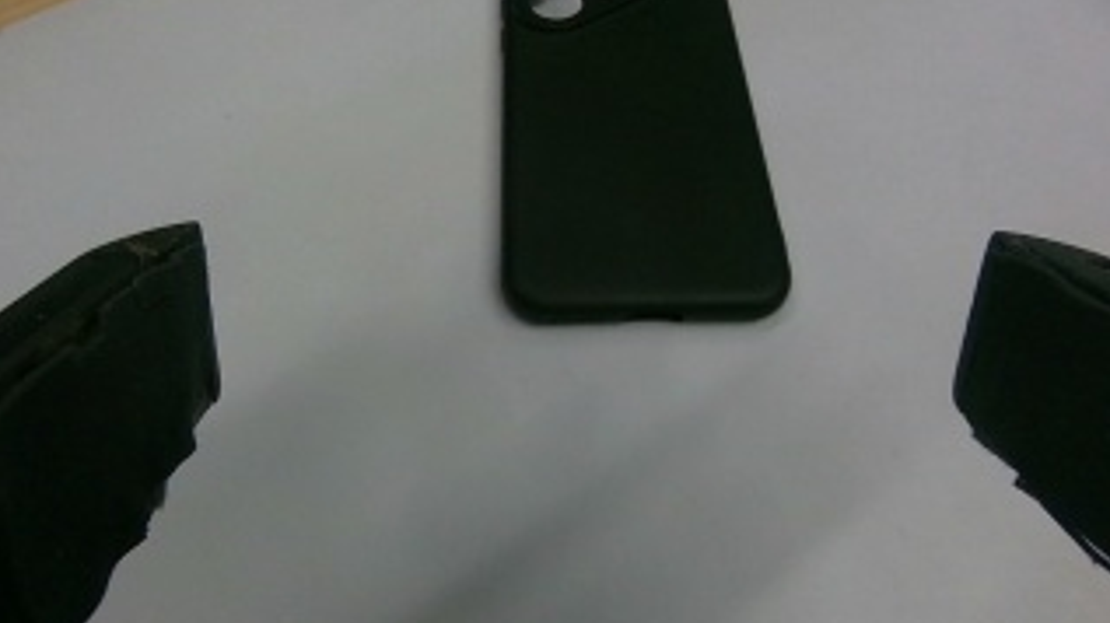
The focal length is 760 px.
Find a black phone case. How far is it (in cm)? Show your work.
Position in the image: (639, 124)
Endpoints: (502, 117), (754, 117)
Size in the image = 754 - 502 = 252 px
Physical size ≈ 7.5 cm
Depth = focal length * physical size / size in the image = 760 * 7.5 / 252 = 22.6 cm
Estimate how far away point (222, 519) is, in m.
0.174
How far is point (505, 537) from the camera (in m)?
0.172
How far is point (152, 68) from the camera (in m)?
0.250
